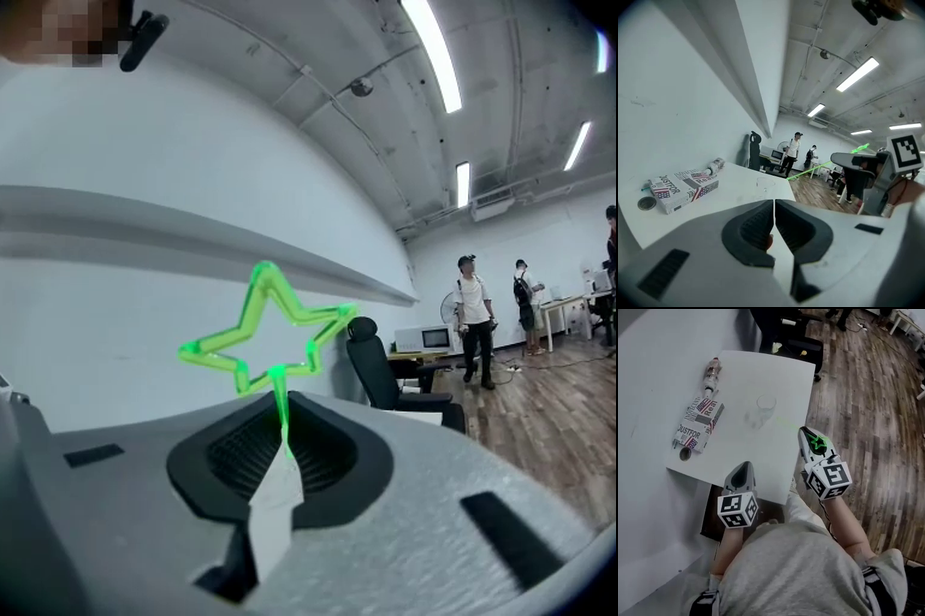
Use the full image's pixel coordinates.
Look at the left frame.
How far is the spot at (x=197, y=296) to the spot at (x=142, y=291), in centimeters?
19.6
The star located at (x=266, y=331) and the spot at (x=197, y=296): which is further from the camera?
star located at (x=266, y=331)
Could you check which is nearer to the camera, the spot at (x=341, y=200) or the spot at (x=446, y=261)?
spot at (x=341, y=200)
